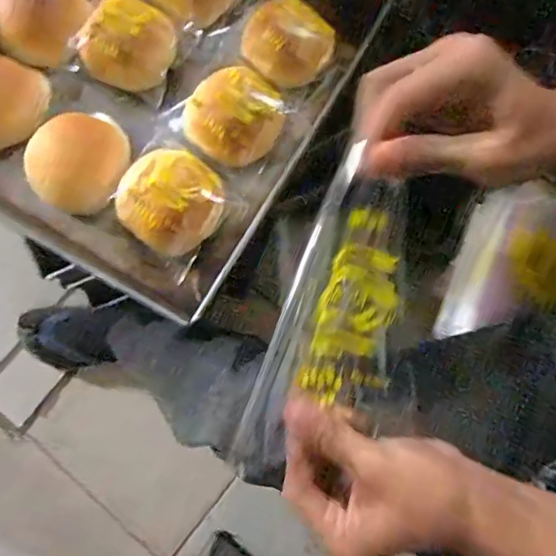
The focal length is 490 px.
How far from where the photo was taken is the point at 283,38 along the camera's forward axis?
493mm

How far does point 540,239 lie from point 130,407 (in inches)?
25.96

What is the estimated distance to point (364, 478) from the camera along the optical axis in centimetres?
28.2

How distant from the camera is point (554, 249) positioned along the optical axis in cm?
37.4

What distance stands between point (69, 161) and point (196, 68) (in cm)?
17.5

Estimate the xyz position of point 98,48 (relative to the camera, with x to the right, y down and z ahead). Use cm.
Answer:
(-18.5, -23.9, 50.1)

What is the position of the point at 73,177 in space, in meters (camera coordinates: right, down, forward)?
(-0.197, -0.100, 0.487)

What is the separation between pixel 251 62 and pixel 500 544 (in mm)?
470

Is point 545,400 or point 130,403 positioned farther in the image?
point 130,403

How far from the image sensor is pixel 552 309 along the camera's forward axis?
1.223 ft

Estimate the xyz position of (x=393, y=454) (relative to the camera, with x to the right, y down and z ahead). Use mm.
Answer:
(67, 99, 287)

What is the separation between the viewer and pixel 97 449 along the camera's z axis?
800mm

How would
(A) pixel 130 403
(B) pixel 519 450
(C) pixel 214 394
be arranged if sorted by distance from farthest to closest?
(A) pixel 130 403
(C) pixel 214 394
(B) pixel 519 450

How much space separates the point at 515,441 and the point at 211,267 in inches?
12.21

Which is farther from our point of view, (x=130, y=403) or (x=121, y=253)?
(x=130, y=403)

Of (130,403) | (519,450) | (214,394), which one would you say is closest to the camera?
(519,450)

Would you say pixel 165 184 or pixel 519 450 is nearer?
pixel 519 450

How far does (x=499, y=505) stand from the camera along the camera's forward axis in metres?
0.29

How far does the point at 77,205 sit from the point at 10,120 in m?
0.14

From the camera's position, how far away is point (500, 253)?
391 mm

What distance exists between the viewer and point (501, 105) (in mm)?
232

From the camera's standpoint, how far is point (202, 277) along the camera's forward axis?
1.661ft

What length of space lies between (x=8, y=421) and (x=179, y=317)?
53.7cm
